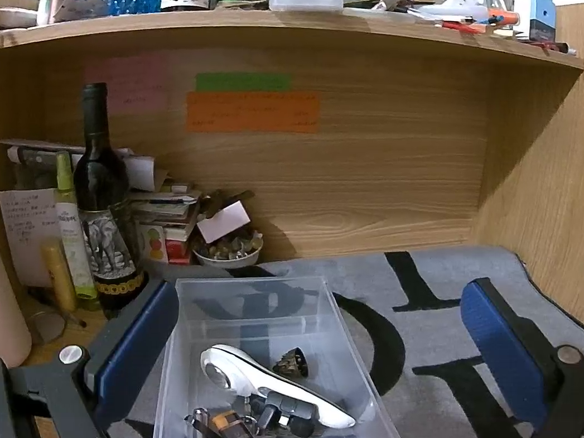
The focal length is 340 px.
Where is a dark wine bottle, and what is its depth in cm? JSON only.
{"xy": [101, 177], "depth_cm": 31.7}
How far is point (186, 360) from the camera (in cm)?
29.2
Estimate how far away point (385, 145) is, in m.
0.563
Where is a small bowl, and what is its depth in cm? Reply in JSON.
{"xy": [247, 260], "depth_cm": 47.1}
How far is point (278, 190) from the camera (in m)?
0.551
